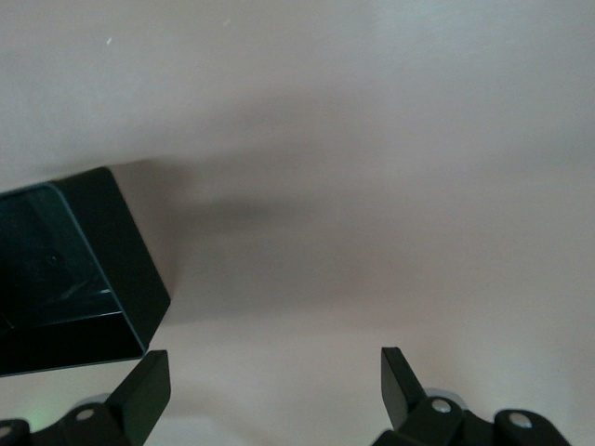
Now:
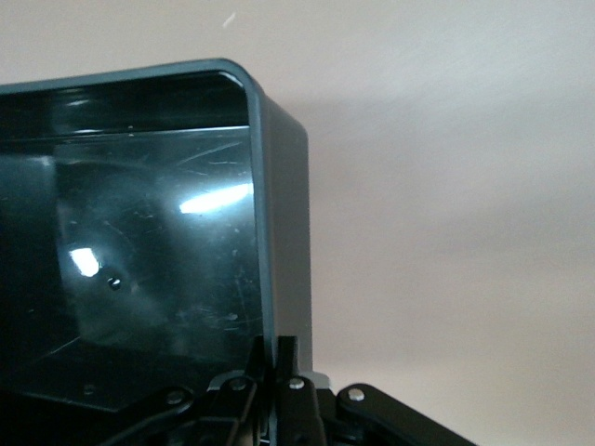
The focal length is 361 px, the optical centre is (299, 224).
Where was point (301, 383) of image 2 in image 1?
on the gripper
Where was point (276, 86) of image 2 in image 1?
[148, 88]
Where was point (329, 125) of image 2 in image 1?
[187, 117]
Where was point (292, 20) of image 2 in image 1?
[152, 41]
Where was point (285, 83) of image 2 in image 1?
[154, 86]
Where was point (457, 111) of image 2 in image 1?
[276, 107]
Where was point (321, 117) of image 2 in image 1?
[181, 111]
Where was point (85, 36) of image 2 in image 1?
[15, 51]
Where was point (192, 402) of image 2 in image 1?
on the gripper
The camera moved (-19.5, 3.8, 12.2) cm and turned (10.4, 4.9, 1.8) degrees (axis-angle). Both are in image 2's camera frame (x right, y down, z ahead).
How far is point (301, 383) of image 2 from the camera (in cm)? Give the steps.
Match in image 1: it moves with the camera, so can't triangulate
Depth ≈ 11.7 cm
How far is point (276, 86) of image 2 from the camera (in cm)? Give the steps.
Match in image 1: (148, 88)
Lens distortion: small
With the camera's turn undone = (148, 88) rotated by (-10.4, -4.9, -1.8) degrees = (116, 160)
Disparity in x = 116 - 276 = -160 px
Pixels from centre = 116 - 299 = -183 px
Depth = (focal length × move right - pixels from centre × move ahead) / disparity = (361 × (-19.5) - (-183) × 12.2) / (-160) = (-7039.5 - (-2232.6)) / (-160) = -4806.9 / (-160) = 30.0 cm
